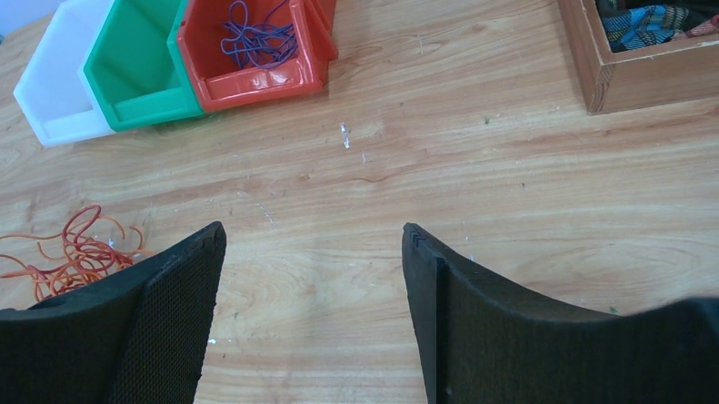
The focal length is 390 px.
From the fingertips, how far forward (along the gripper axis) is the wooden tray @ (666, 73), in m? around 0.099 m
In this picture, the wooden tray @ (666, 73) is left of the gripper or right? right
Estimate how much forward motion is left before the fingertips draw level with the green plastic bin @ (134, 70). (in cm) around 28.9 cm
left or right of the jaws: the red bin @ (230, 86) left
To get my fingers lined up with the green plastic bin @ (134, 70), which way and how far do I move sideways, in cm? 21.1 cm to the left
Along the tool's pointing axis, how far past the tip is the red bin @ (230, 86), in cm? around 20.3 cm
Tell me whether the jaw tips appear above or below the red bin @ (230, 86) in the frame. below
